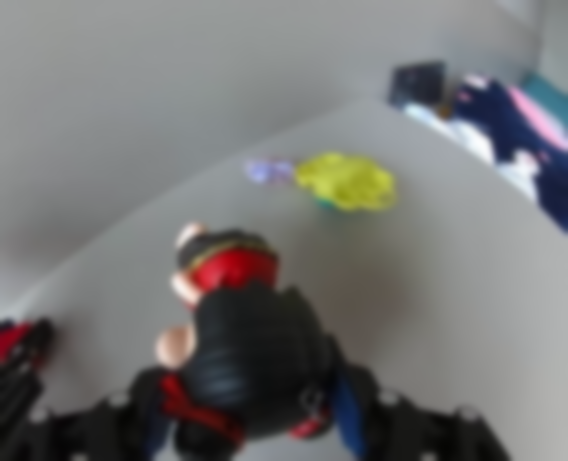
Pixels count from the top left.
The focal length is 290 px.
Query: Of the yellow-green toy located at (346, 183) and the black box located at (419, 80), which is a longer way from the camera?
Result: The black box
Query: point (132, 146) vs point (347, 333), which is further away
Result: Point (132, 146)
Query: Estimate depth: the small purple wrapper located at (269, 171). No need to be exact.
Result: ~22cm
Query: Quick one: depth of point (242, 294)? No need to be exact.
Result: ~9cm
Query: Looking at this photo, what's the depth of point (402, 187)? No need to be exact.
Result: ~23cm
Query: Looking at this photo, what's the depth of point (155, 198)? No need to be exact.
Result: ~24cm
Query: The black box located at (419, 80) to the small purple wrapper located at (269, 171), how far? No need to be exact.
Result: ~33cm
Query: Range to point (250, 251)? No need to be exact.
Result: ~11cm
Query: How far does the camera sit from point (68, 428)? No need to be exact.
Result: ~5cm
